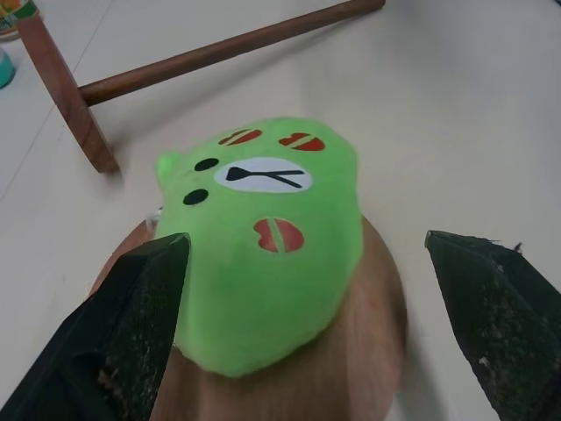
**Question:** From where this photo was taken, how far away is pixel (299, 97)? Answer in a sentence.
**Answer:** Looking through the camera, pixel (299, 97) is about 9.2 in away.

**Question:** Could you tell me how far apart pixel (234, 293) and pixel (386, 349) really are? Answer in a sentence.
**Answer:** The direct distance between pixel (234, 293) and pixel (386, 349) works out to 2.5 in.

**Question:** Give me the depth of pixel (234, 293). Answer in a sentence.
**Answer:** The distance from the camera to pixel (234, 293) is 3.9 in.

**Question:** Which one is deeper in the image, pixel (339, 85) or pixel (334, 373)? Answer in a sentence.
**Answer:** Of the pair pixel (334, 373) and pixel (339, 85), the one farther out is pixel (339, 85).

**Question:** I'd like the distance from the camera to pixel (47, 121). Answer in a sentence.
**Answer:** In this image, the depth of pixel (47, 121) is roughly 11.5 in.

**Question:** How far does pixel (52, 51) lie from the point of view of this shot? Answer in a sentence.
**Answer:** Seen from the camera, pixel (52, 51) lies at a depth of 6.7 in.

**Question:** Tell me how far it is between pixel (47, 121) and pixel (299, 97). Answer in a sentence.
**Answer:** Measured in 3D, the distance from pixel (47, 121) to pixel (299, 97) is 8.6 in.

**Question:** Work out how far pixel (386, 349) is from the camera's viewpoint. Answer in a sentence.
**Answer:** Looking through the camera, pixel (386, 349) is about 5.0 in away.

